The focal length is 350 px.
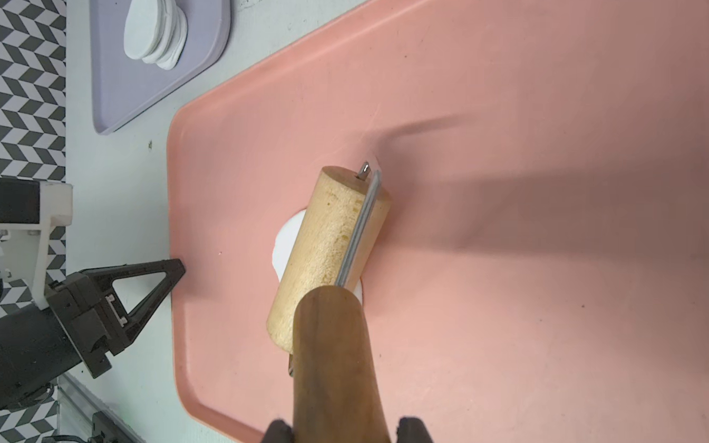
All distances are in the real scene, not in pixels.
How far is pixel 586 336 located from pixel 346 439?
12.9cm

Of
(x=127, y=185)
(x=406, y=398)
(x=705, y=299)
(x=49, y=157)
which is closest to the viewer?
(x=705, y=299)

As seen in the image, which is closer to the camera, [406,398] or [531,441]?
[531,441]

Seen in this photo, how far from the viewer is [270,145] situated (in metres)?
0.268

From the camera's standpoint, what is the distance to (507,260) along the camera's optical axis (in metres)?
0.177

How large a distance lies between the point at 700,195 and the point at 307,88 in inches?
8.12

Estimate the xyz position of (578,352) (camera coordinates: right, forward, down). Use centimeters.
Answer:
(9.4, 16.2, 5.2)

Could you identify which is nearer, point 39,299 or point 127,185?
point 39,299

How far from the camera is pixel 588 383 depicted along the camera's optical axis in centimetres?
16.0

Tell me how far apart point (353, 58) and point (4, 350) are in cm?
32.0

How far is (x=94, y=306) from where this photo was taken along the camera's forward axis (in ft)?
0.868

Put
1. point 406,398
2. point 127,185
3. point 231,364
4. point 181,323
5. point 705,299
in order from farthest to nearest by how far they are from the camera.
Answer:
point 127,185, point 181,323, point 231,364, point 406,398, point 705,299

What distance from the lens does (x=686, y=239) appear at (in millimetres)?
146

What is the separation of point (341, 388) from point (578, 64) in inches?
6.36

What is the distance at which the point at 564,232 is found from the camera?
0.165 metres

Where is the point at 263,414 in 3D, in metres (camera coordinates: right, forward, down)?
(-0.072, 0.270, 0.142)

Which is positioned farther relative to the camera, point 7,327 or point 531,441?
point 7,327

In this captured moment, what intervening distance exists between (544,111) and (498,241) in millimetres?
58

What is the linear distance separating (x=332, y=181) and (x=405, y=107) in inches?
2.51

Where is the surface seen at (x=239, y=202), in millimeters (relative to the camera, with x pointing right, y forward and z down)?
(-97, 288, -15)

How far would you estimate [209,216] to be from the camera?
314 millimetres

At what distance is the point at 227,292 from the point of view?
29.7cm

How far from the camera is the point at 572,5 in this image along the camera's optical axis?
166mm
